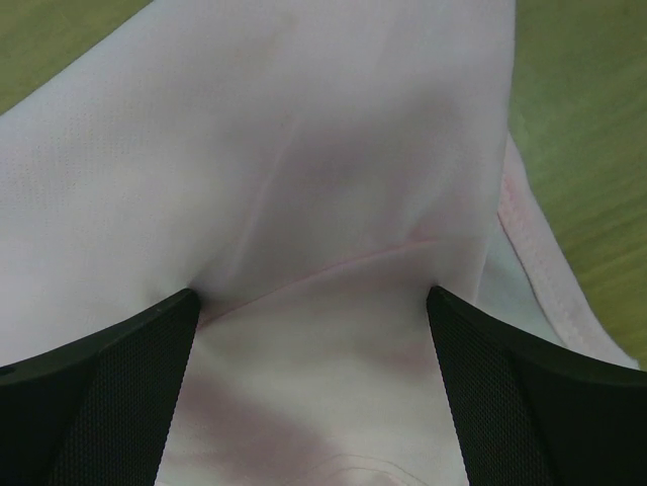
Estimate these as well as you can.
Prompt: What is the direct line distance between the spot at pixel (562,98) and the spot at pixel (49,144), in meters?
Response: 0.167m

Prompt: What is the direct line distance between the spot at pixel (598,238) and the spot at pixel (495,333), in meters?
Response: 0.077m

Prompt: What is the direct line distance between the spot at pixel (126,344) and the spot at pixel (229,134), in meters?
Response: 0.071m

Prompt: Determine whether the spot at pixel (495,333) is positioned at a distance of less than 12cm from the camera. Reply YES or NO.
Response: YES

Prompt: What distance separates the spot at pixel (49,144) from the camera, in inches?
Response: 5.2in

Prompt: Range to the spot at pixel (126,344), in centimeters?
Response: 9.7cm

